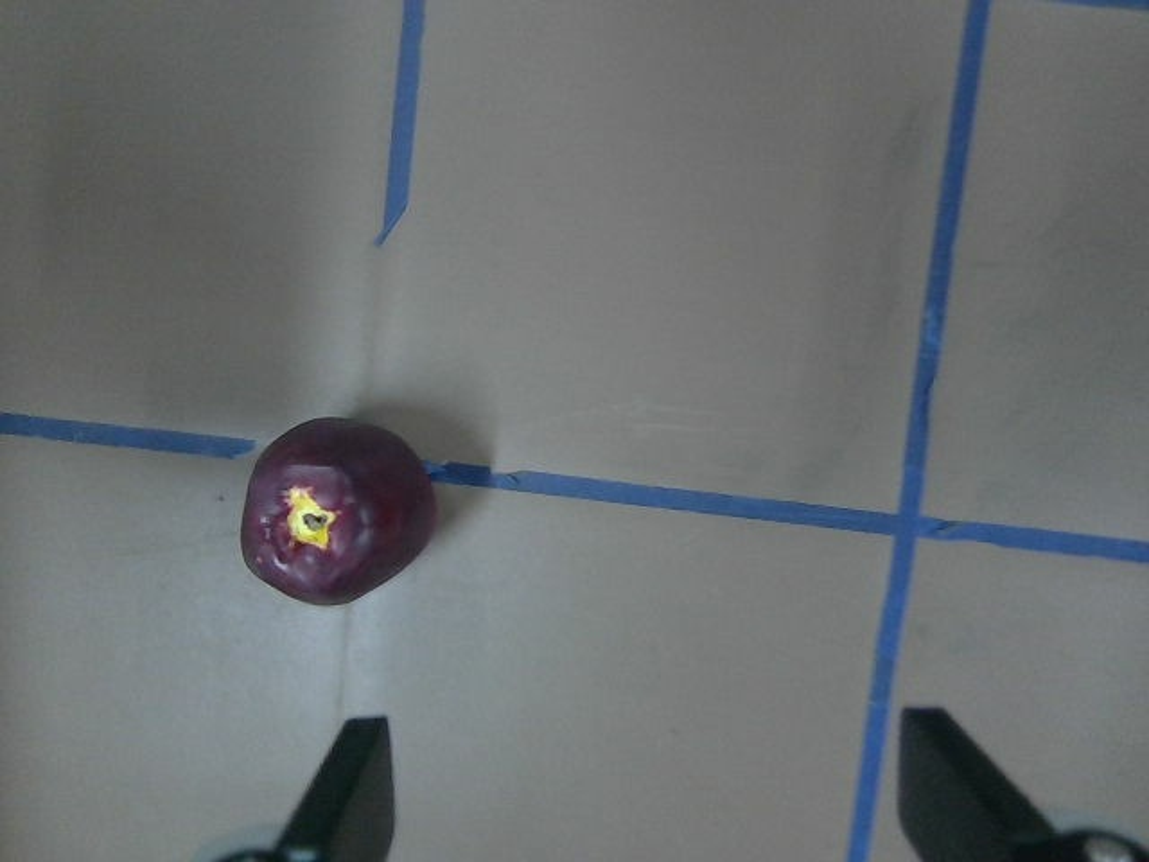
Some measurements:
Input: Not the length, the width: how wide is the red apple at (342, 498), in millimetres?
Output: roughly 73mm
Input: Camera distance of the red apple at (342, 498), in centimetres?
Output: roughly 31.7cm
